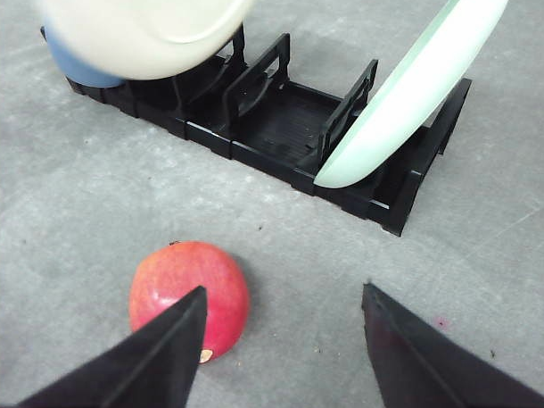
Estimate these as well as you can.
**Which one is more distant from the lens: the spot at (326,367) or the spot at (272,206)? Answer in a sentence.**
The spot at (272,206) is the more distant one.

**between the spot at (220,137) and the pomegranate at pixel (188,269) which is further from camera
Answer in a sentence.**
The spot at (220,137) is the more distant one.

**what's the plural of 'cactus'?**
cacti or cactuses

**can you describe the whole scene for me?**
a black rack sits on a grey, speckled surface, holding pale green, cream and blue dishes. a round red fruit lies in front of it on the left. two dark gripper fingers reach in from the bottom edge.

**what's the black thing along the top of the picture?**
a dish rack

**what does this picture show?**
a robot gripper above a grey surface with a round red fruit and a black rack holding some dishes.

